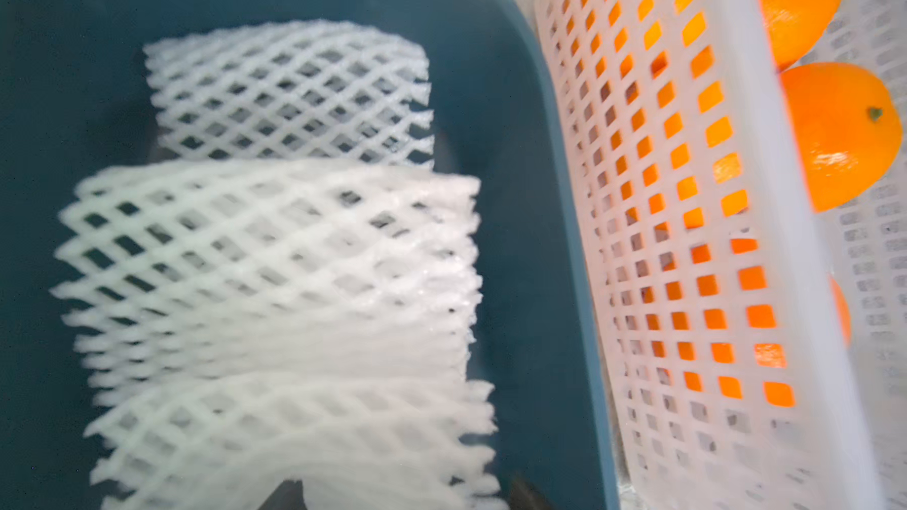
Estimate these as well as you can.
up/down in my cam frame to face the blue-grey plastic tub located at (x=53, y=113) -> up
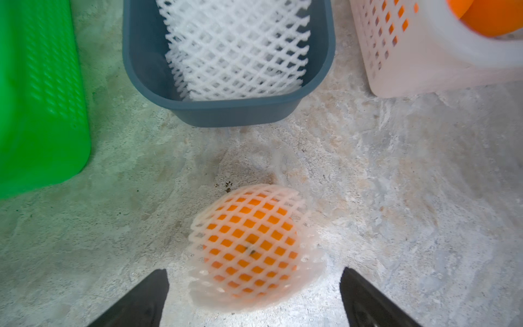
up/down in my cam frame to face the blue-grey bin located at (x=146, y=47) -> up
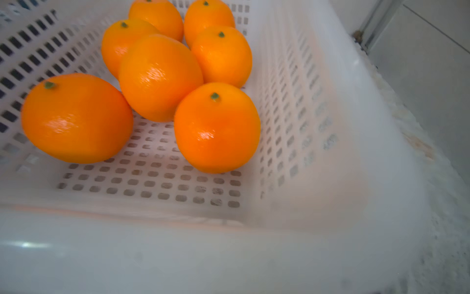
up/down in my cam frame to face the bare orange located at (x=208, y=13) -> up
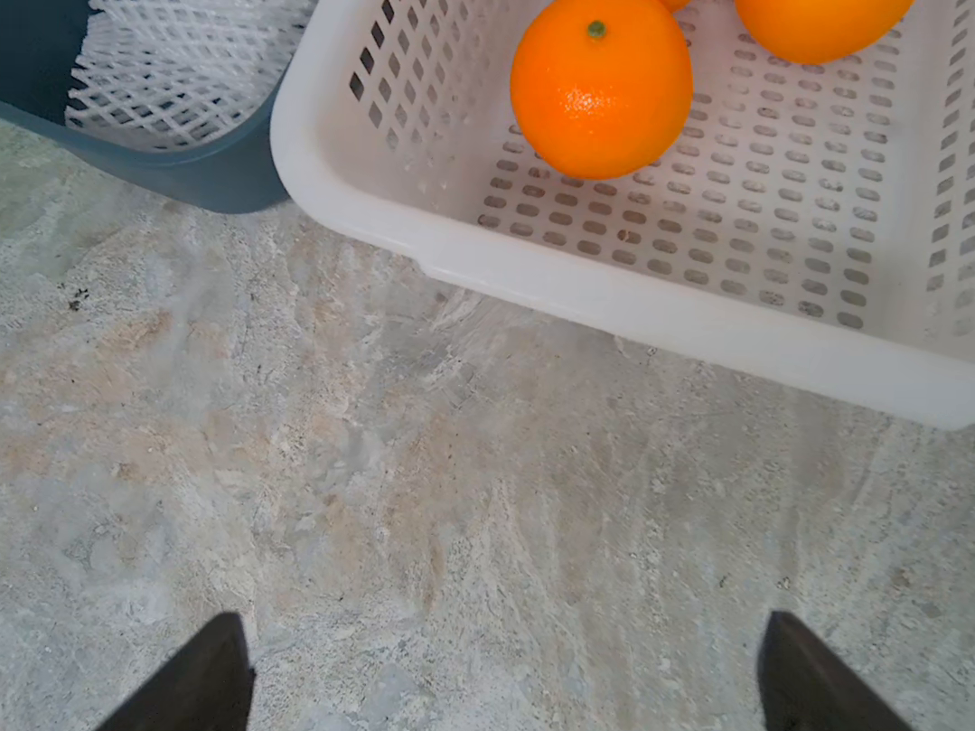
up/down in my cam frame to face the blue-grey bin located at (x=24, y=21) -> up
